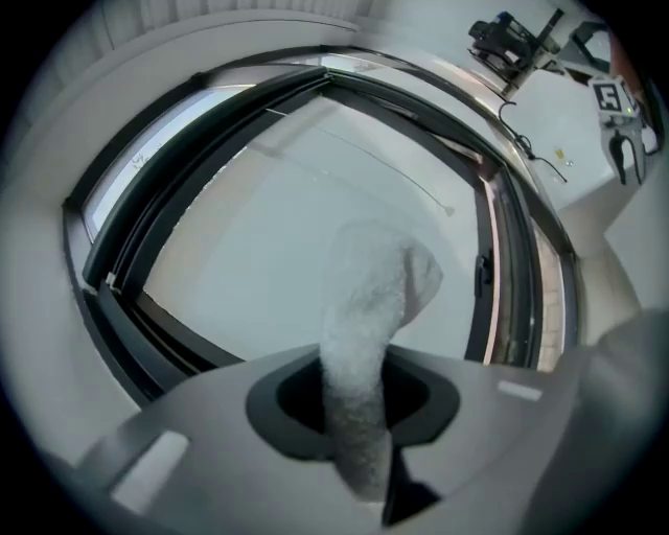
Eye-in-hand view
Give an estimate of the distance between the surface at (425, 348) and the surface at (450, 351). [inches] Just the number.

2.8

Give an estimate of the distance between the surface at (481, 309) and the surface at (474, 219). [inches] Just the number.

10.8

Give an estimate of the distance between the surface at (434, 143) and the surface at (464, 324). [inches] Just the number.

23.6

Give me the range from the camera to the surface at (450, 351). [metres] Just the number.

0.254

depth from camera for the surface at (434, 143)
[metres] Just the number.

0.439

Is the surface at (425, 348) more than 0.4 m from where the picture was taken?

Nope

